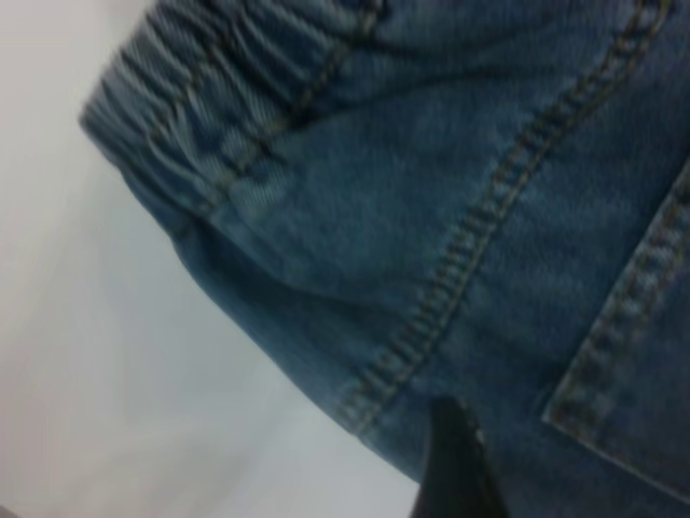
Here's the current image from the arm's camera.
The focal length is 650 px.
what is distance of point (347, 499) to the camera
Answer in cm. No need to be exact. Approx. 25 centimetres.
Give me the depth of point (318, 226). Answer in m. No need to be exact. Approx. 0.24 metres.
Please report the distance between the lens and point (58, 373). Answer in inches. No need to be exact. Approx. 11 inches.
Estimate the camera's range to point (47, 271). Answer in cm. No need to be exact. Approx. 28 centimetres.
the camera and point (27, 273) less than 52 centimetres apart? Yes.
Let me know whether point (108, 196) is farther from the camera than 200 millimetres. Yes.
